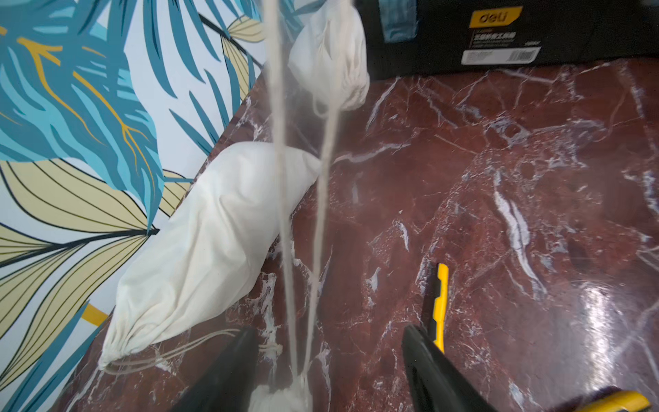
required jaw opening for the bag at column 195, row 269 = 115 mm
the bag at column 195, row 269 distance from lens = 226 mm
